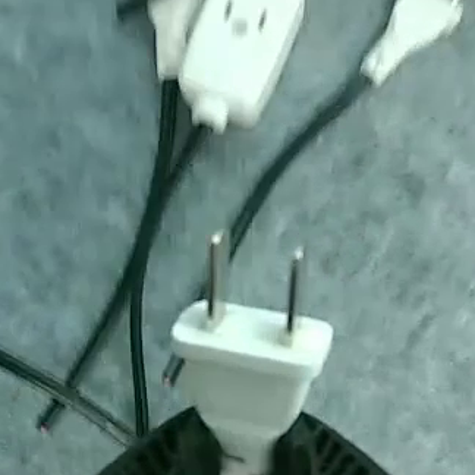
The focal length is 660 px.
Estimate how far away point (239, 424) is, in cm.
10.8
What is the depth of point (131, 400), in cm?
21.8
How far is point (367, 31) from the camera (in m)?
0.240
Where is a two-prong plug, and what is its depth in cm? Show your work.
Position in the image: (254, 359)
Endpoints: (174, 346), (305, 397)
Size in pixels = sqrt((305 - 174)^2 + (397 - 346)^2) = 141 px
Actual size: about 2.1 cm
Distance from the camera = focal length * actual size / size in pixels = 660 * 2.1 / 141 = 9.8 cm
